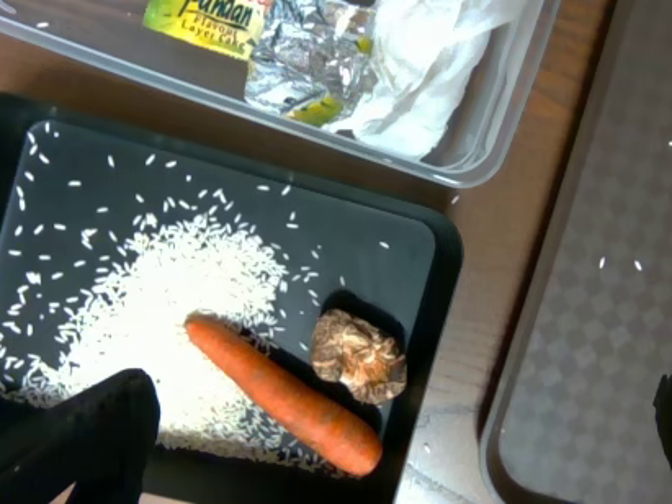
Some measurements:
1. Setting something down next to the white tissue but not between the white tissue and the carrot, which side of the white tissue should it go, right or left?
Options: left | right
right
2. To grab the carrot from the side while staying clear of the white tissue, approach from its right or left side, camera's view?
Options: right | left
left
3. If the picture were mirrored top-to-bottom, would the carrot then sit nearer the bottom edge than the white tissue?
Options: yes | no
no
